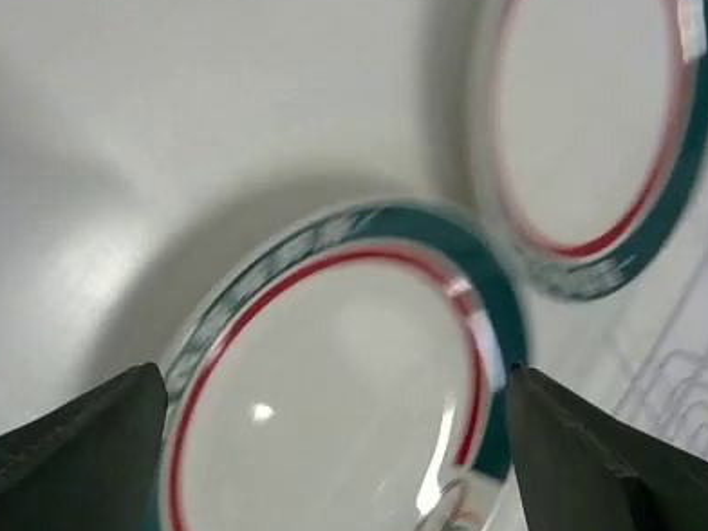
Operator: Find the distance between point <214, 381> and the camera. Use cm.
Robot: About 24.4 cm
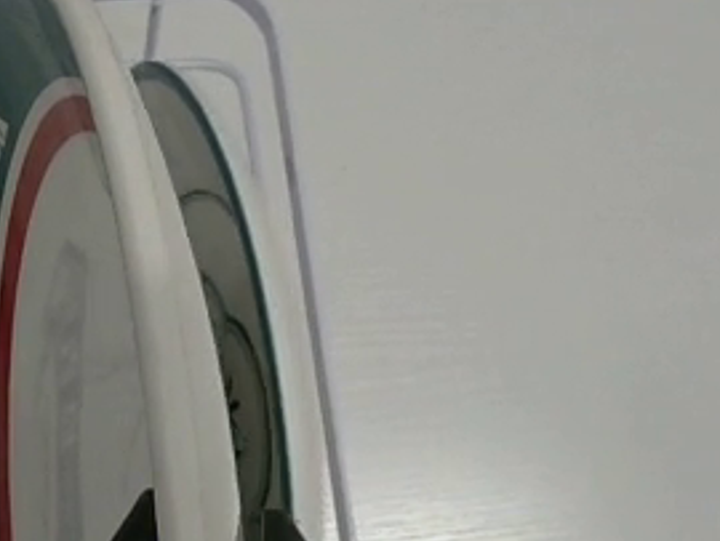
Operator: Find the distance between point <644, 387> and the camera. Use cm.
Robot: About 44.5 cm
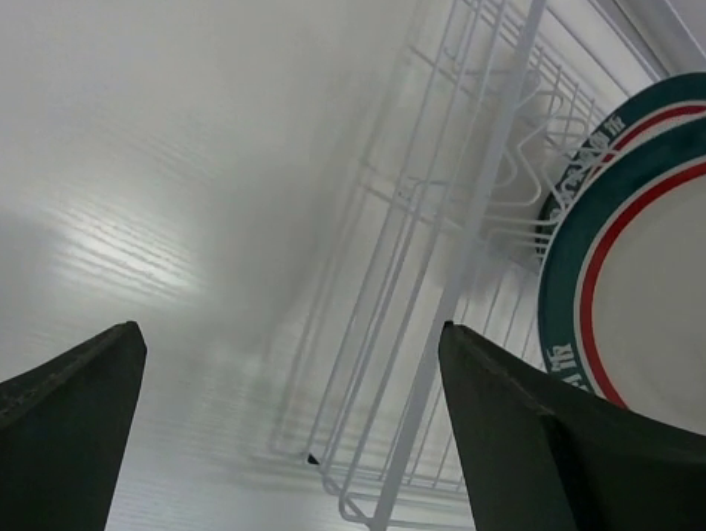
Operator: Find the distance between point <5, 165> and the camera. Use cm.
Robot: About 26.9 cm
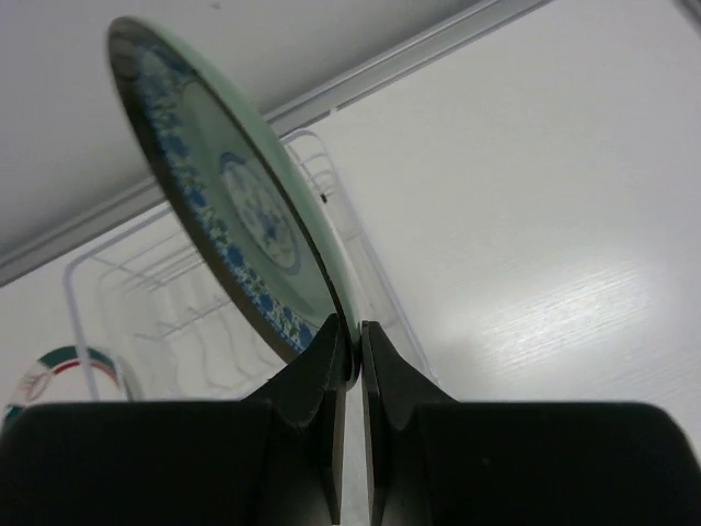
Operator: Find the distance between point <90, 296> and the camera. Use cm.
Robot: About 57.7 cm
